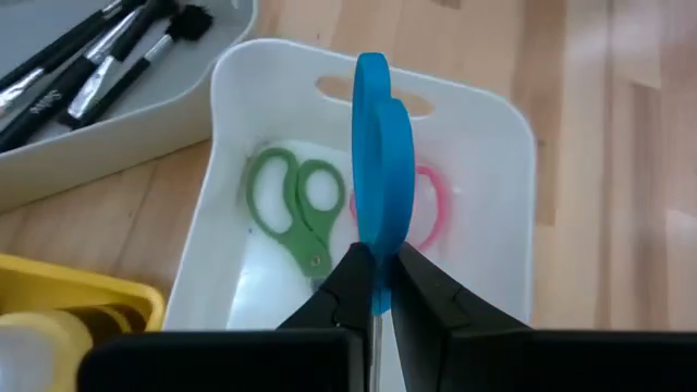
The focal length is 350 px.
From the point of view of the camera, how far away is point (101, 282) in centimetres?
13.4

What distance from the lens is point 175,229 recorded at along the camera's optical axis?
0.20m

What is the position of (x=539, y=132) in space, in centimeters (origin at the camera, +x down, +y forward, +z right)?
(-4.9, 25.4, 13.7)

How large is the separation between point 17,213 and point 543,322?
0.31 m

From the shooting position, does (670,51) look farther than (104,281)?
Yes

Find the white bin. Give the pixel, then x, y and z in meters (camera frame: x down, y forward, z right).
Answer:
(512,120), at (-0.035, 0.155, 0.071)

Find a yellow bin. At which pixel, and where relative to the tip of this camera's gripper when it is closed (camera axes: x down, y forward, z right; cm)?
(65, 294), offset (2.9, 6.7, -15.4)

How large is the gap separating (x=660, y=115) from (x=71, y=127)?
412mm

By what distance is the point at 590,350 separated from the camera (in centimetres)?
3.5

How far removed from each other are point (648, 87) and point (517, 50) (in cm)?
11.5

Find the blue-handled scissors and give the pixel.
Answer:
(380, 163)

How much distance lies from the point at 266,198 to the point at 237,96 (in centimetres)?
6.6

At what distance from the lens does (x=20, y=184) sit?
164 millimetres

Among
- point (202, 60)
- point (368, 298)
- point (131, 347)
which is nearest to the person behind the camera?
point (131, 347)

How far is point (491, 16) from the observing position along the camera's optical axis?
0.28 metres

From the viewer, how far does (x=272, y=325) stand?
0.620 ft

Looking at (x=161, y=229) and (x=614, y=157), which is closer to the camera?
(x=161, y=229)

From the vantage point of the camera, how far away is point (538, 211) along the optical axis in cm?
23.7

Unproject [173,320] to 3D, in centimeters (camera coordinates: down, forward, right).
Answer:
(4.9, 14.0, -7.1)

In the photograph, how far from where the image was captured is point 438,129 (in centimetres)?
18.3
